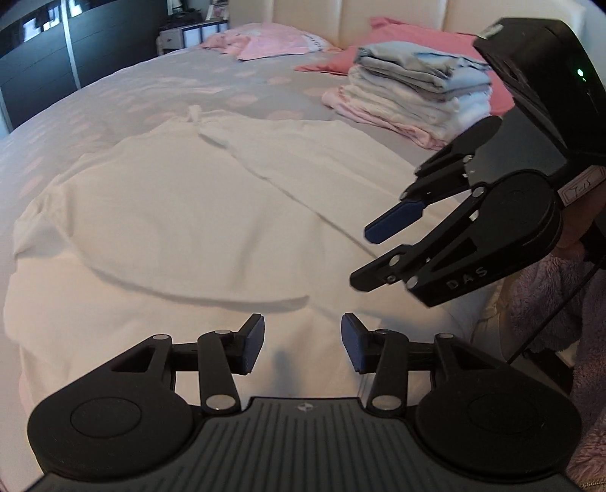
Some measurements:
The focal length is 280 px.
How much distance separates the camera from the white garment at column 182, row 212, in cm? Round it. Approximately 28cm
Quick sanity check: the pink pillow at column 433, row 37 more than 90cm out from the camera? No
